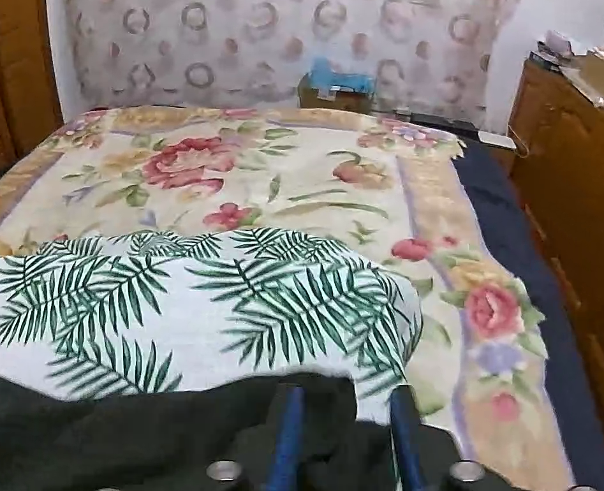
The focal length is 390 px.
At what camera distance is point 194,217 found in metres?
0.81

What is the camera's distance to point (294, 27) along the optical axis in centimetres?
174.3

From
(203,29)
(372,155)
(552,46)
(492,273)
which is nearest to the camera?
(492,273)

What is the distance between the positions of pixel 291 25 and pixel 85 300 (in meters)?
1.86

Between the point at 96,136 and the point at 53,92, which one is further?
the point at 53,92

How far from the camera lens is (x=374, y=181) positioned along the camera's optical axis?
0.96m

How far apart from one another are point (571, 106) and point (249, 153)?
1285mm

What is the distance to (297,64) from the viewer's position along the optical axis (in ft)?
6.08

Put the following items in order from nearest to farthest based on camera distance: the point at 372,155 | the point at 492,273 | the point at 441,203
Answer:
the point at 492,273 → the point at 441,203 → the point at 372,155

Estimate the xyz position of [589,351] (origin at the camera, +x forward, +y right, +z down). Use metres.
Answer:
(1.131, 1.021, 0.350)

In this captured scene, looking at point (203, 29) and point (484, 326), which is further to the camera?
point (203, 29)

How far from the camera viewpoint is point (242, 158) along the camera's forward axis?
1.03 metres

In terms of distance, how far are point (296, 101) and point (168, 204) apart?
51.84 inches

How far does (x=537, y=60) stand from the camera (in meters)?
1.58

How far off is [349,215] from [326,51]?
1.31 meters

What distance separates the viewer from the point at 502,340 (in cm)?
57.4

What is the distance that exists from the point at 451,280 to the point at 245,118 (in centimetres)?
87.7

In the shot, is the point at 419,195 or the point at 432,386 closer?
the point at 432,386

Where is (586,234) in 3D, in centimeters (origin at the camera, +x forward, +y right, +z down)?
(121.6, 103.8, -7.8)

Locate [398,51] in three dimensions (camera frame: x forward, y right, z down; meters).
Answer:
(1.744, 0.437, -0.954)

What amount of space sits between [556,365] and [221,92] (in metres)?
1.93

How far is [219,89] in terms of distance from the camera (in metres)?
1.96

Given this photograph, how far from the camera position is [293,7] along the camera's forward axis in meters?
1.69
